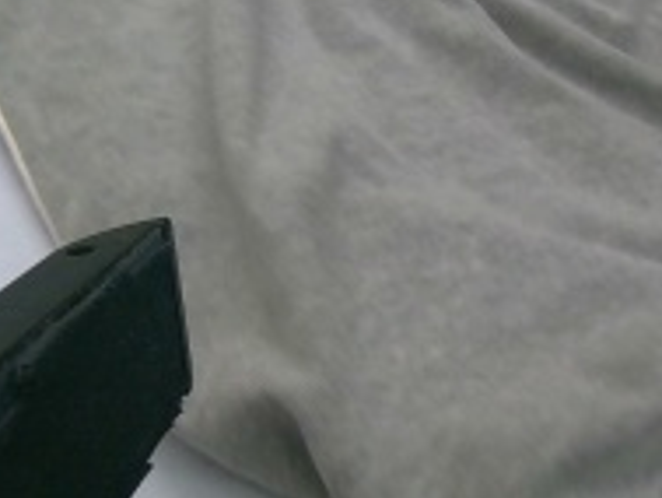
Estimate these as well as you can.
Q1. Q: distance between the spot at x=481, y=475 and the spot at x=323, y=405 (centimeters)?
A1. Approximately 3.8 centimeters.

Q2. Q: distance between the spot at x=201, y=299 and the spot at x=607, y=310 (centimeters)?
A2. Approximately 10.6 centimeters.

Q3. Q: distance between the spot at x=446, y=387 and the spot at x=12, y=426 (centimeters)?
A3. Approximately 12.4 centimeters.

